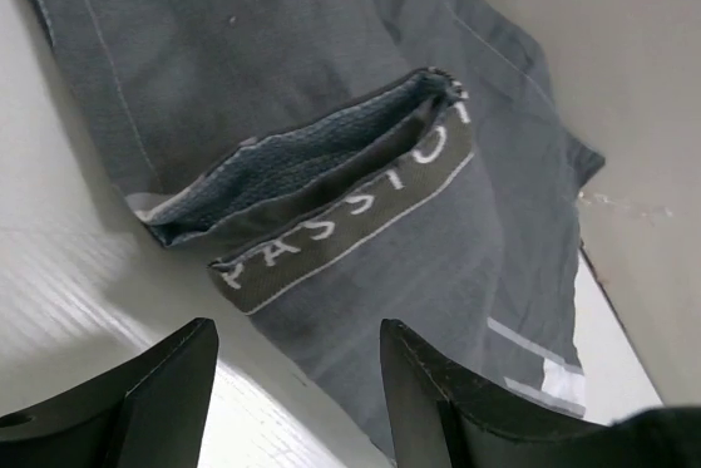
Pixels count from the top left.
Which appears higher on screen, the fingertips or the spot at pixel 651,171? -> the spot at pixel 651,171
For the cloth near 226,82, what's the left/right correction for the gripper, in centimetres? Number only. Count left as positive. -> +3.1
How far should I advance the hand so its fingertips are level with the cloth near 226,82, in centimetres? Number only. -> 11.0
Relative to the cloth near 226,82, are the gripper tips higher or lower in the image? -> lower
